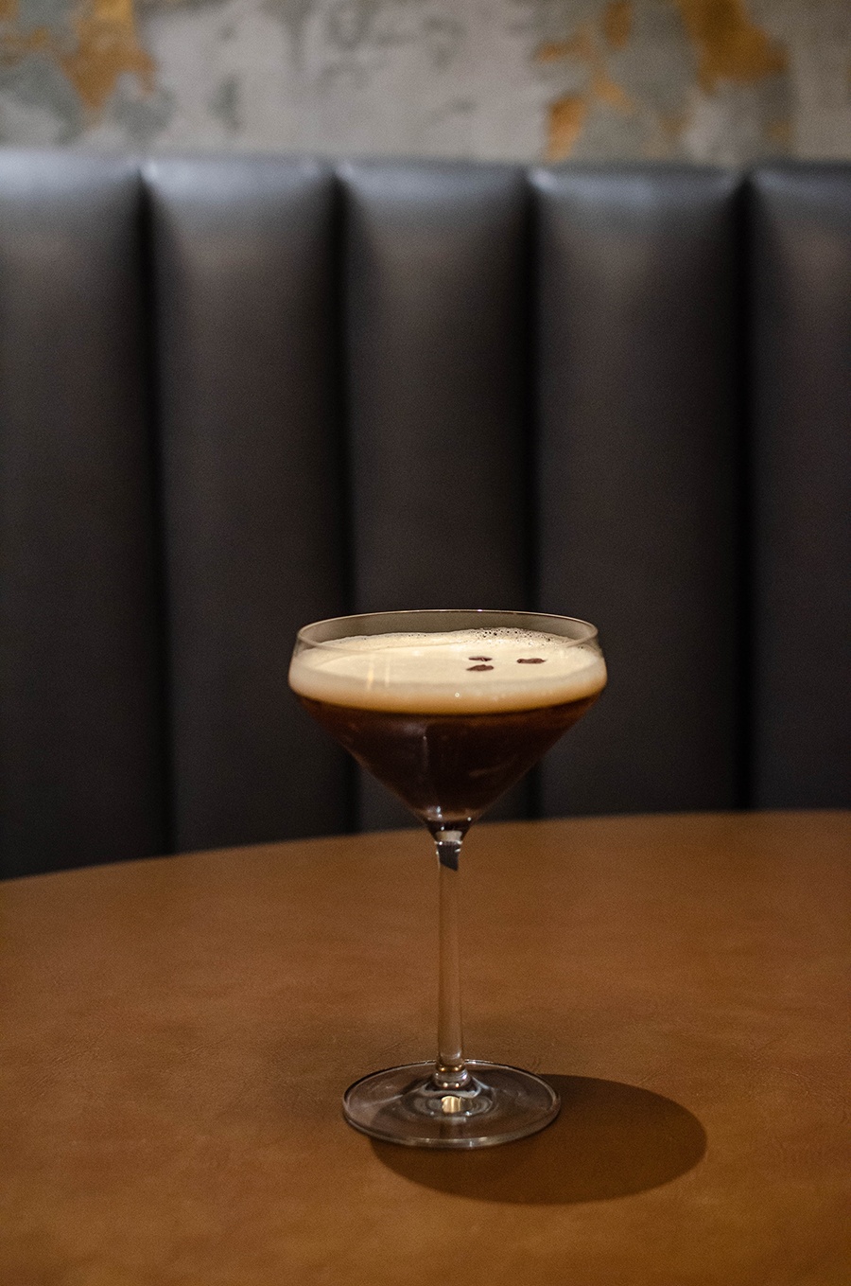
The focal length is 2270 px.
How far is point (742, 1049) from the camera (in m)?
0.794
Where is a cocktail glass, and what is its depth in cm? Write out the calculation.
Pixel: (447, 777)
Endpoints: (447, 611), (451, 1147)
Apparent span = sqrt((451 - 447)**2 + (1147 - 611)**2) = 536 px
Real span ~ 17.9 cm
Distance from the camera = focal length * real span / apparent span = 2270 * 17.9 / 536 = 75.8 cm
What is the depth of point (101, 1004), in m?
0.844
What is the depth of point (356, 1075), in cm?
77.3
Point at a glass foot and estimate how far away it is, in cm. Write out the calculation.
Pixel: (449, 1107)
Endpoints: (343, 1107), (560, 1105)
Apparent span = sqrt((560 - 343)**2 + (1107 - 1105)**2) = 217 px
Real span ~ 7.1 cm
Distance from the camera = focal length * real span / apparent span = 2270 * 7.1 / 217 = 74.3 cm
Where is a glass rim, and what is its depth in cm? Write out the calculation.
Pixel: (435, 615)
Endpoints: (299, 630), (594, 625)
Apparent span = sqrt((594 - 299)**2 + (630 - 625)**2) = 295 px
Real span ~ 10.2 cm
Distance from the camera = focal length * real span / apparent span = 2270 * 10.2 / 295 = 78.5 cm
